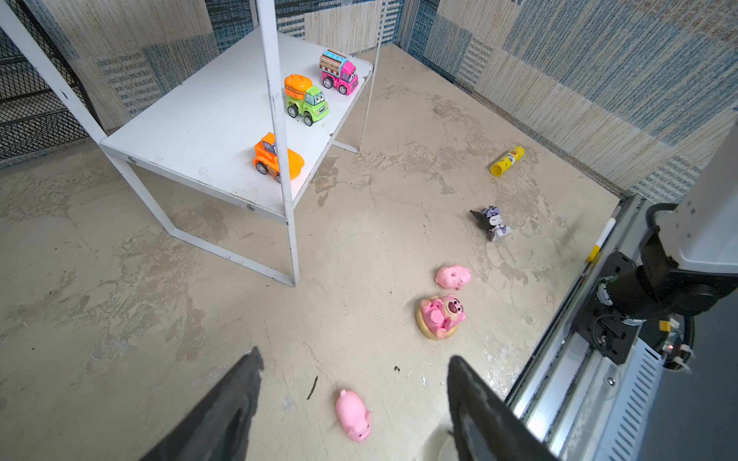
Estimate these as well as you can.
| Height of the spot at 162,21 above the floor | 13.0cm |
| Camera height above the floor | 36.3cm |
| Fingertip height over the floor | 25.7cm |
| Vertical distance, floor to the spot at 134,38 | 11.4cm |
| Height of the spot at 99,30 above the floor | 13.3cm |
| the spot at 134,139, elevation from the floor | 16.4cm |
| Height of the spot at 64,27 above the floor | 14.3cm |
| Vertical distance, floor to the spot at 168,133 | 16.4cm |
